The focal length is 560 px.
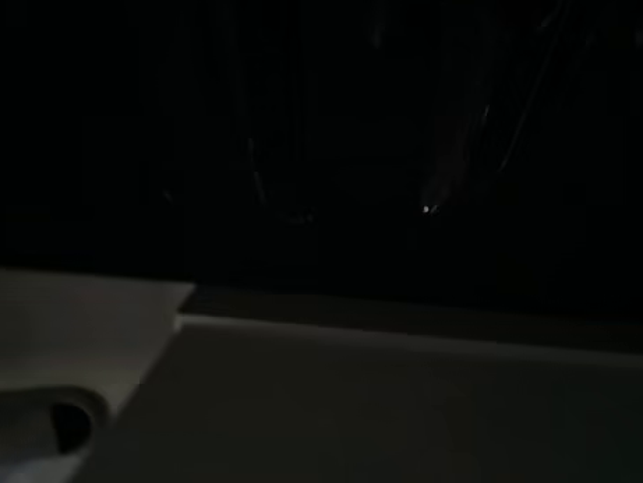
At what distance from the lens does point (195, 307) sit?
641mm

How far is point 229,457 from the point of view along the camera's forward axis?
0.38 metres

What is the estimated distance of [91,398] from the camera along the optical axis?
0.75 m

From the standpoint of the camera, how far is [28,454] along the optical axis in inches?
28.29

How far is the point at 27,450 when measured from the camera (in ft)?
2.35

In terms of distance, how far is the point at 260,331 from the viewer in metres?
0.60

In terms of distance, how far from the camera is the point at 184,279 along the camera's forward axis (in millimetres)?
703

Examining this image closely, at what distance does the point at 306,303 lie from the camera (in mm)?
678

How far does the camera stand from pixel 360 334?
2.031 feet

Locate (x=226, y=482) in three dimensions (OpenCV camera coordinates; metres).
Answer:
(-0.064, 0.160, 0.360)
